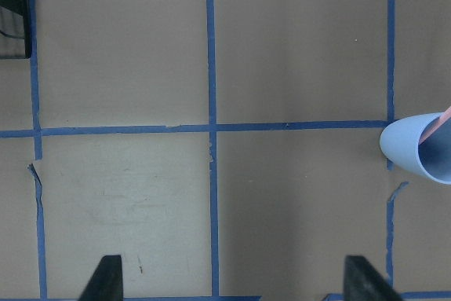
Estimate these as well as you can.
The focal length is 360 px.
**How much left-right adjustment before the fingers are lined up with the cup at pixel (427, 159)? A rough figure will do. Use a full sentence.**
The horizontal offset in the image from the tool tip to the cup at pixel (427, 159) is 0.28 metres right.

**Looking down the gripper's axis, how far ahead of the tips is the cup at pixel (427, 159)? A rough figure will do. Use a full sentence.**
The cup at pixel (427, 159) lies ahead of the gripper tips, along the gripper axis, by 0.31 metres.

